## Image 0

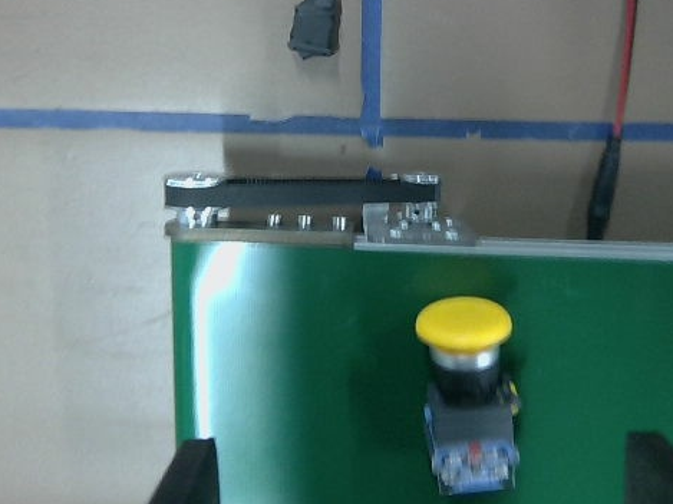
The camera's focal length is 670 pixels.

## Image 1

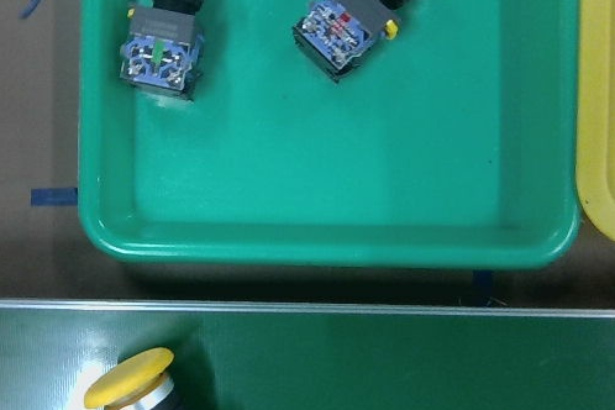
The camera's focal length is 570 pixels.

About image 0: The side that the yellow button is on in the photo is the right.
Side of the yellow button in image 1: left.
